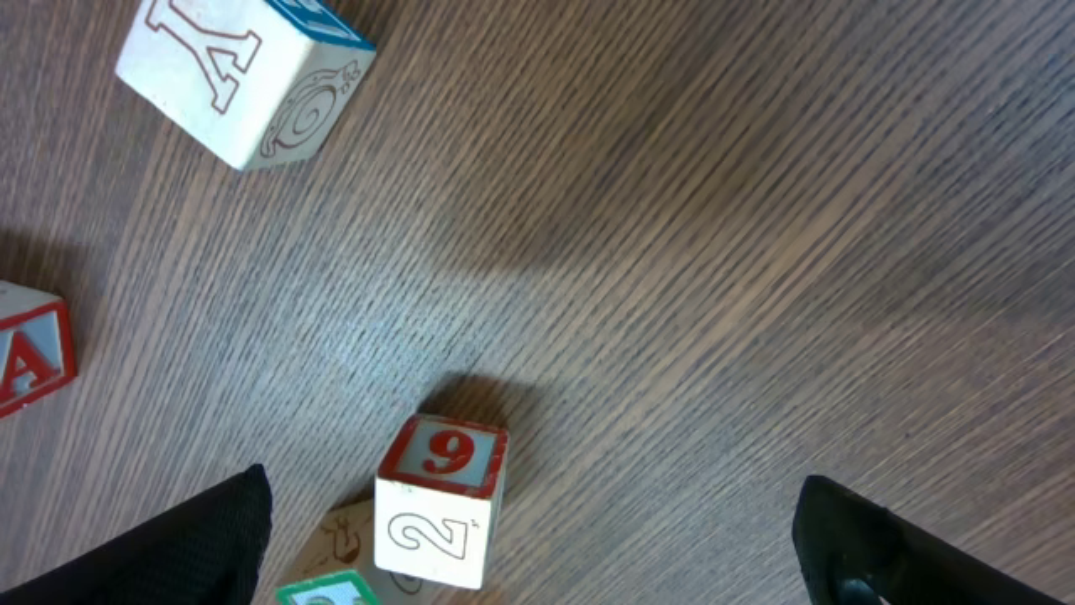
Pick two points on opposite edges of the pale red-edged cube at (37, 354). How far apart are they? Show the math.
Physical size ≈ 3.2 cm
Edge pixels: (37, 291), (37, 399)
Size in the image = 399 - 291 = 108 px
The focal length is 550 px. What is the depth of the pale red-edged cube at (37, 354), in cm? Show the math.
Distance = focal length × physical size / size in the image = 550 × 3.2 / 108 = 16.3 cm
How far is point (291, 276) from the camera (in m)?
0.148
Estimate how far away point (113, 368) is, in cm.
17.0
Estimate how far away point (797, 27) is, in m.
0.110
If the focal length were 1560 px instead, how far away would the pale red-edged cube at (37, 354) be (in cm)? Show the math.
Distance = focal length × physical size / size in the image = 1560 × 3.2 / 108 = 46.2 cm
